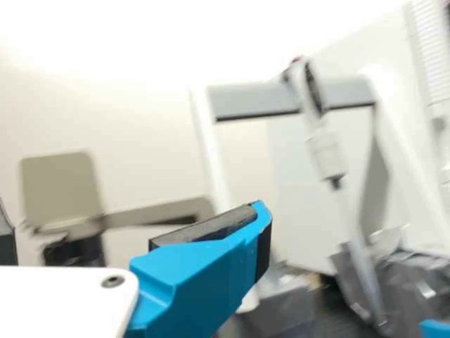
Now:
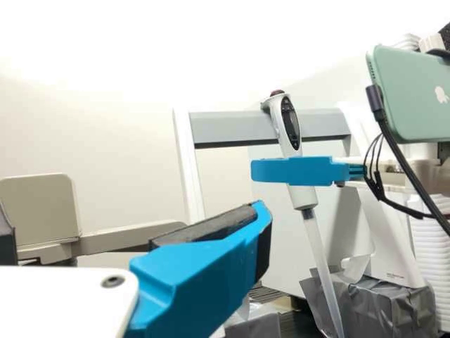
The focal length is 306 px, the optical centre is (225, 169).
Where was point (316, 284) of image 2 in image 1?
[345, 259]
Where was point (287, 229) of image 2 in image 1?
[312, 205]
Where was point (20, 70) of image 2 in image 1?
[38, 58]
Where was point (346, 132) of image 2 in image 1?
[375, 99]
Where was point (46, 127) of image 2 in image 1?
[67, 114]
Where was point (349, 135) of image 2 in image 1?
[377, 102]
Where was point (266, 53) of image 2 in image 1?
[284, 25]
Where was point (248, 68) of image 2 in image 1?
[265, 43]
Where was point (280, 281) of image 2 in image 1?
[305, 258]
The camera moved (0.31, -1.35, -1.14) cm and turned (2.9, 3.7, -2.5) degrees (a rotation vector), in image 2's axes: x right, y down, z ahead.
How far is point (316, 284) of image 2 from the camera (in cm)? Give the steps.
In image 1: (345, 259)
Lens distortion: small
With the camera's turn undone = (345, 259) rotated by (-2.9, -3.7, 2.5) degrees = (320, 279)
Shift in y = 279 − 284 = -5 px, too small to triangulate
Depth ≈ 54.3 cm
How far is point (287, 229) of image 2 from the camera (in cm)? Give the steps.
In image 1: (312, 205)
Lens distortion: small
With the camera's turn undone = (312, 205) rotated by (-2.9, -3.7, 2.5) degrees = (290, 223)
Shift in y = 223 − 229 = -6 px, too small to triangulate
Depth ≈ 65.8 cm
